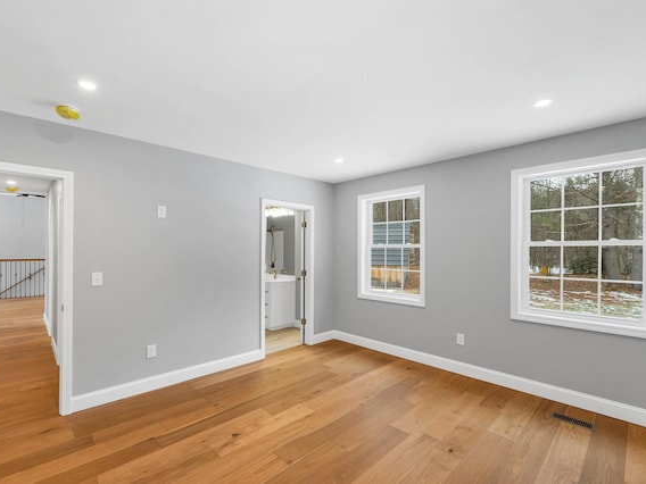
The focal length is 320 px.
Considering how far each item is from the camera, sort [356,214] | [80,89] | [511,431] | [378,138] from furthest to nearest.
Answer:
[356,214] → [378,138] → [511,431] → [80,89]

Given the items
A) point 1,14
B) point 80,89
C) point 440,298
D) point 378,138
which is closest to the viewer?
point 1,14

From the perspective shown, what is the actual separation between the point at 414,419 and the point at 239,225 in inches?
112

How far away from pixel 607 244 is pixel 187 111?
3.90 metres

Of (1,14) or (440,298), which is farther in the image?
(440,298)

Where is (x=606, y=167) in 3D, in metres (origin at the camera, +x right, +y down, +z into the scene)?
(2.59, -0.68, 3.01)

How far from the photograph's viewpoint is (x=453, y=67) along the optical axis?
2.01 metres

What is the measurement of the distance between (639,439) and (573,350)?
29.0 inches

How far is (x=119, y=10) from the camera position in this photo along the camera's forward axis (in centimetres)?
149

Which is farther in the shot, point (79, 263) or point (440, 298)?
point (440, 298)

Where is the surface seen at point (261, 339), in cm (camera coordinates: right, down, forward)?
(-84, 130, 427)

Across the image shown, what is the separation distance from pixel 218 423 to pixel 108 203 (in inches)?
89.5

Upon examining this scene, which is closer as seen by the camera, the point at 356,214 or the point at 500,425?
the point at 500,425

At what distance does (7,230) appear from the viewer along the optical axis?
8.79m

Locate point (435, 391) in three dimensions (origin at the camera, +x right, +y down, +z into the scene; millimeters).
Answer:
(1164, 1561, 3385)

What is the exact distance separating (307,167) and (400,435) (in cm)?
320

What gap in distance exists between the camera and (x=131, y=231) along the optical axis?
318 centimetres

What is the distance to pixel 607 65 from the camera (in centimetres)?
201

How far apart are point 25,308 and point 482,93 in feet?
31.2

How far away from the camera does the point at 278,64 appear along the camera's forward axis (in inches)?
76.7

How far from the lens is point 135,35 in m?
1.66

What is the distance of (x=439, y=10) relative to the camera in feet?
5.04

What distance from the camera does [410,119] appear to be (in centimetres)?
280
